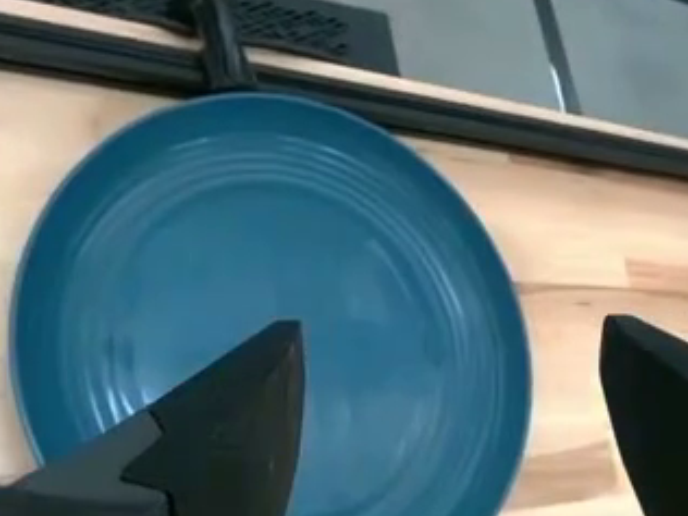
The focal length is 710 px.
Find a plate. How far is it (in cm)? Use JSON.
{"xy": [247, 212], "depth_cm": 36.8}
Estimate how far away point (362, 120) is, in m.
0.390
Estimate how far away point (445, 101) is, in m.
0.462
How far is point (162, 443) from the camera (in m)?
0.066
